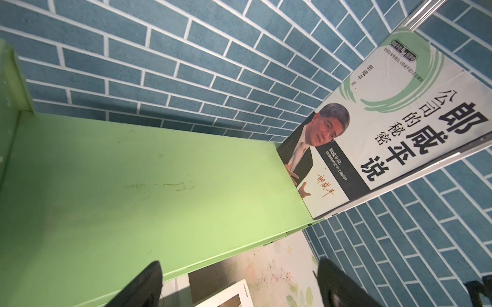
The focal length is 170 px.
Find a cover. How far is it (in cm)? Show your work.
Position in the image: (410, 107)
Edge pixels: (357, 68), (411, 171)
Span in pixels = sqrt((411 - 357)**2 + (171 - 68)**2) = 116 px
Actual span ~ 16.1 cm
Depth = focal length * actual span / span in pixels = 170 * 16.1 / 116 = 23.6 cm
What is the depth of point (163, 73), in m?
0.383
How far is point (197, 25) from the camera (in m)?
0.329
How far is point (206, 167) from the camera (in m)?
0.279
